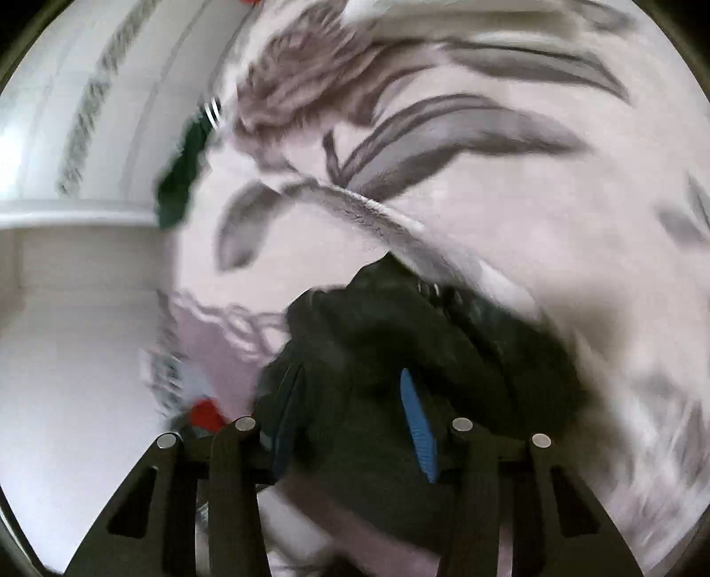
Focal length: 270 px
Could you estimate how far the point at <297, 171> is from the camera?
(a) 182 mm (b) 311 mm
b
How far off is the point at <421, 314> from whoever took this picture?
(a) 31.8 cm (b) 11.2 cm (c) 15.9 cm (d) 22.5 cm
c
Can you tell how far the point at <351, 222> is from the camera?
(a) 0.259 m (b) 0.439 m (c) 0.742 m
a
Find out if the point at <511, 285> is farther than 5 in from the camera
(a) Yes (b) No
a
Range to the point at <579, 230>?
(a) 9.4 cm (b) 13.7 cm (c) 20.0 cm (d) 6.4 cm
b
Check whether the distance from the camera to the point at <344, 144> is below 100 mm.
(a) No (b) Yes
a
